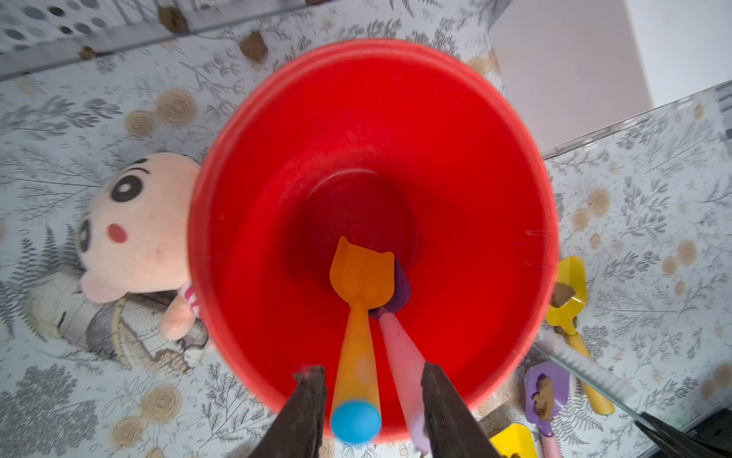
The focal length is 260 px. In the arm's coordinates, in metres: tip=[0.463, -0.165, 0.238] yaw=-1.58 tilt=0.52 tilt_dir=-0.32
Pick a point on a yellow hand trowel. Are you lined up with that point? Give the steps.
Yellow hand trowel: at (570, 272)
Spot straight below the gripper: (339, 279)
Offset right in the picture: about 0.321 m
Offset up in the picture: about 0.001 m
Picture right, in the arm's axes = (cos(yaw), sin(yaw)) = (cos(-1.58), sin(-1.58)) = (-0.009, -1.000)
Picture up, in the arm's axes = (-sin(yaw), cos(yaw)) = (1.000, -0.009)
Move = offset right * picture right + offset up * picture up = 0.321 * (-0.009, -1.000) + 0.001 * (1.000, -0.009) = (-0.002, -0.321) m
Goal = tip + move = (0.463, -0.165) + (-0.002, -0.321) = (0.461, -0.486) m
Length of the move = sqrt((-0.002)^2 + (-0.321)^2) = 0.321 m
Lined up (within 0.02 m)? 0.321 >= 0.02, so no
